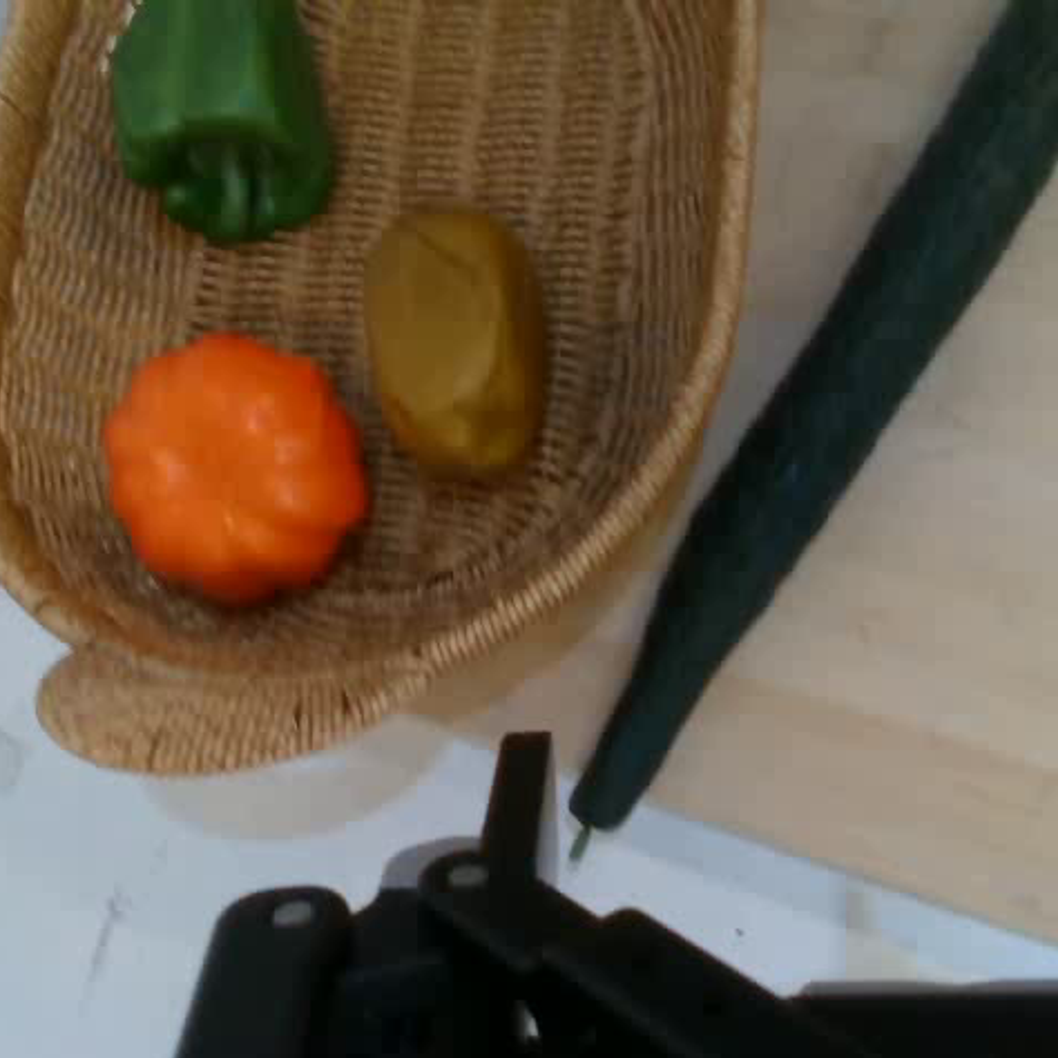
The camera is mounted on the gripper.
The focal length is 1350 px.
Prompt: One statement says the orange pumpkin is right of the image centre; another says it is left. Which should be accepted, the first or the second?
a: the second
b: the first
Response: a

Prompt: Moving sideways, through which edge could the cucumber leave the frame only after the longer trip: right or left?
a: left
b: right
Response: a

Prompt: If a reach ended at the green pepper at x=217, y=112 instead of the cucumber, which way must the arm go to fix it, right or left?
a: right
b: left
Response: a

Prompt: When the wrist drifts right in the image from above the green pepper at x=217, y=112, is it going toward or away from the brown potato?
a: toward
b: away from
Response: a

